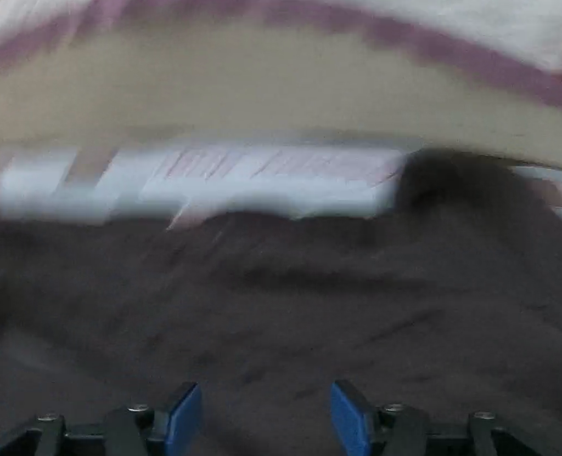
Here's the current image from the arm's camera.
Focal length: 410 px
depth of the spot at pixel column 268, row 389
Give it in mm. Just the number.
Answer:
241
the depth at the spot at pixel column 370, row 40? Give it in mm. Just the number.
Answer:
436
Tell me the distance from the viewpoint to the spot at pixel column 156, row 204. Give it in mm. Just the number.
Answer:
418
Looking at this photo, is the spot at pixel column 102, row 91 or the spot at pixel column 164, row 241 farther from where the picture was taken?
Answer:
spot at pixel column 102, row 91
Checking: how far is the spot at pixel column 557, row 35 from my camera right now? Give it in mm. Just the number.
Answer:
368
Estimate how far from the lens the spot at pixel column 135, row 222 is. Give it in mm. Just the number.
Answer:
384
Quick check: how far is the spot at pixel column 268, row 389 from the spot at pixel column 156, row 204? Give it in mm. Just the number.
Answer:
250
